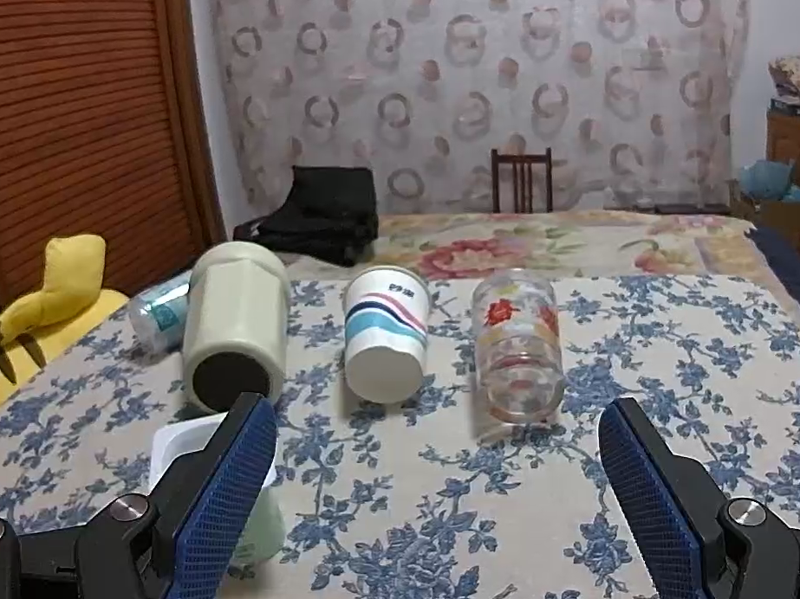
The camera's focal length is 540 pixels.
closer one? the yellow plush toy at column 44, row 321 / the cup at column 386, row 298
The cup

gripper aperture needed for the cup at column 386, row 298 in centimeters?
5.4 cm

